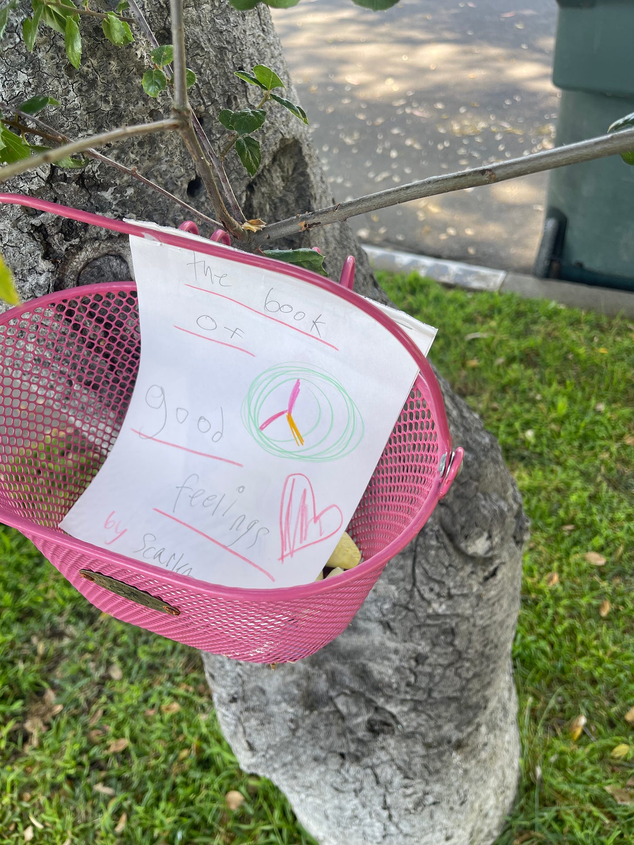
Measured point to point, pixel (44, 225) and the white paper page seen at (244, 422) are 20.9 centimetres apart.
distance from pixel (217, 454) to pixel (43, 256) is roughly 19.8 centimetres
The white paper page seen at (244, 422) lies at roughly 72.9 centimetres from the camera.
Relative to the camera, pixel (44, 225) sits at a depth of 75.7 centimetres.
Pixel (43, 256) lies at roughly 76.9 centimetres from the camera.
